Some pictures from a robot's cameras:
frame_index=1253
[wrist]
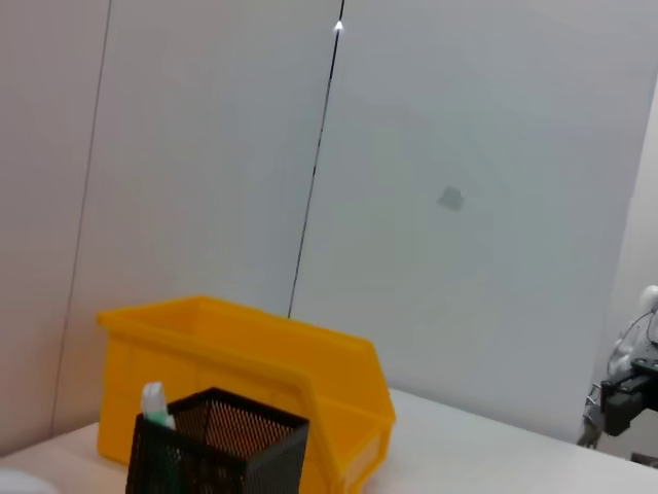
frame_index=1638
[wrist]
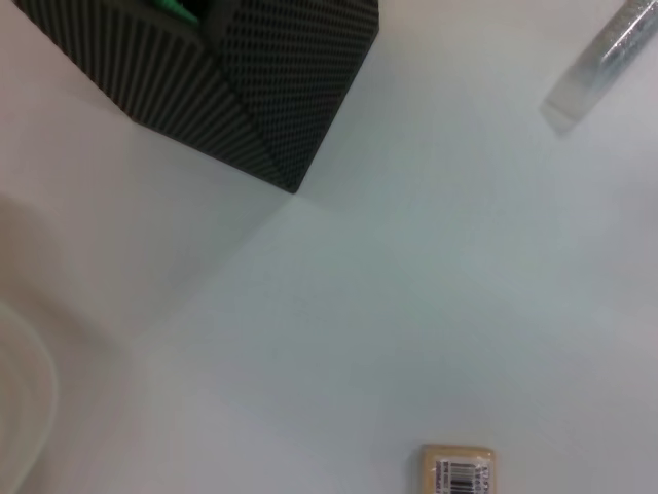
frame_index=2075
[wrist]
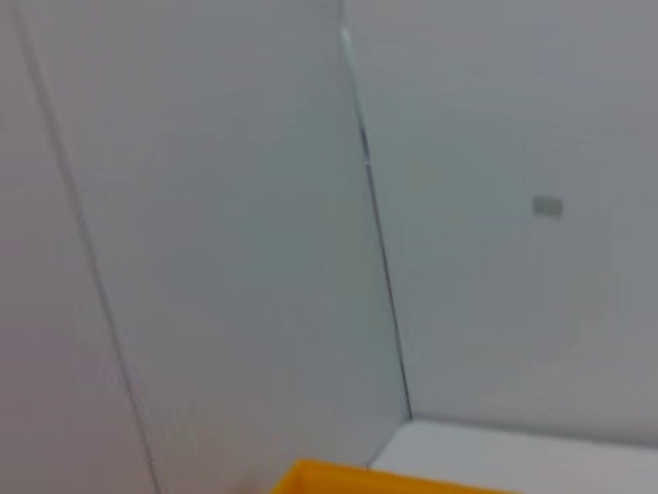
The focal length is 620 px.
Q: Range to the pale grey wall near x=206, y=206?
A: Approximately 51.6 centimetres.
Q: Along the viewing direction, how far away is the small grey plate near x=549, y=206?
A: About 65.2 centimetres.
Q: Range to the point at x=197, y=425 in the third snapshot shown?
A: Approximately 50.5 centimetres.
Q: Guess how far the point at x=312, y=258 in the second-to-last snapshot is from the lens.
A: The point at x=312, y=258 in the second-to-last snapshot sits about 21.8 centimetres away.
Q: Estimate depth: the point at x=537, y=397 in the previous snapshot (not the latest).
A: Estimated at 20.0 centimetres.
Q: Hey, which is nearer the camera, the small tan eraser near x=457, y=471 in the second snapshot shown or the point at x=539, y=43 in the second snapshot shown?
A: The small tan eraser near x=457, y=471 in the second snapshot shown is the nearer one.
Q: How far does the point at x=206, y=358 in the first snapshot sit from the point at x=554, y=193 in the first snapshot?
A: It's about 49.2 centimetres.
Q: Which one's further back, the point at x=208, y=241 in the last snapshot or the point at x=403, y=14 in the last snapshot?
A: It would be the point at x=403, y=14 in the last snapshot.
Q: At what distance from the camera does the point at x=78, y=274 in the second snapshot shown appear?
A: Close to 22.7 centimetres.
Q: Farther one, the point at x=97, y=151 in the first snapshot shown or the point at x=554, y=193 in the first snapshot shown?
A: I'd go with the point at x=554, y=193 in the first snapshot shown.
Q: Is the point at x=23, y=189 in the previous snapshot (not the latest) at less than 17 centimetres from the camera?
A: No
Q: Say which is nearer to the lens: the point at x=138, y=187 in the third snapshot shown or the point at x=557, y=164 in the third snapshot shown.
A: The point at x=138, y=187 in the third snapshot shown, it seems.
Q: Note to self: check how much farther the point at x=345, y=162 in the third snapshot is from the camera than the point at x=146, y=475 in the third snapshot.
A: Approximately 24.3 centimetres.
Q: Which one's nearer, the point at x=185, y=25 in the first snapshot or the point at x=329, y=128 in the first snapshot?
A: Looks like the point at x=185, y=25 in the first snapshot.
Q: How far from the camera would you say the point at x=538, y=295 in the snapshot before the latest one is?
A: Looks like 20.6 centimetres.
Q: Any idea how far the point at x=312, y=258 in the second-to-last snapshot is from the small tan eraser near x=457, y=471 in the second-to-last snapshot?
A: It comes to 8.3 centimetres.
